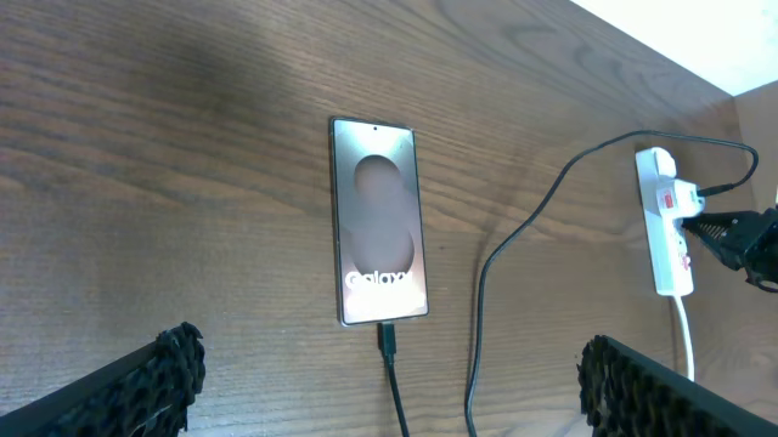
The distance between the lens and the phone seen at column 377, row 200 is 32.6 cm.
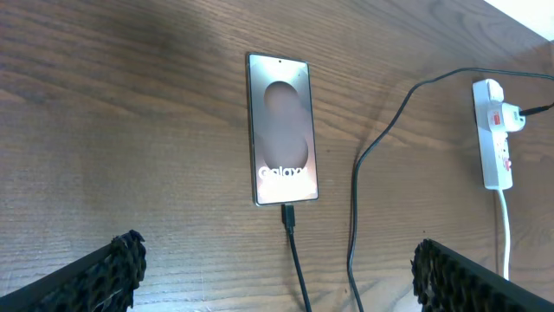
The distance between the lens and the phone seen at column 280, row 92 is 31.3 cm.
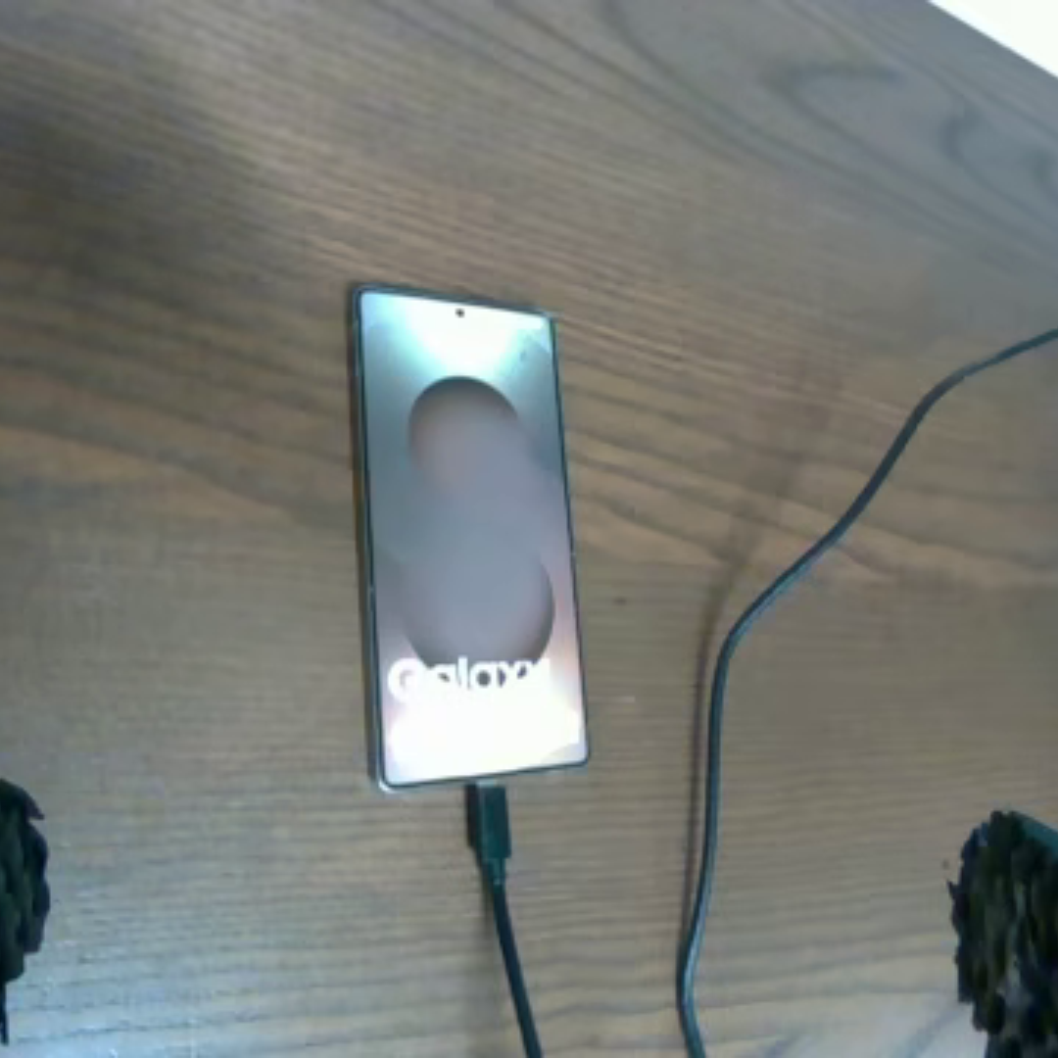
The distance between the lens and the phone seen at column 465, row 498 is 32.5 cm.
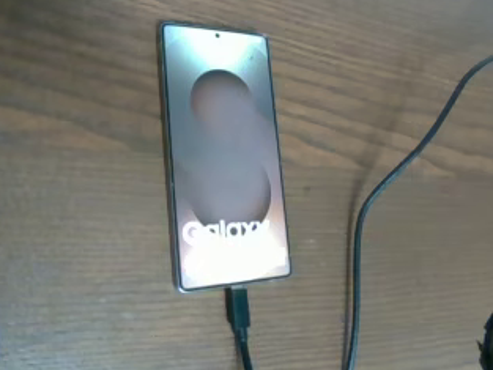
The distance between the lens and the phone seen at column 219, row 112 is 32.6 cm.
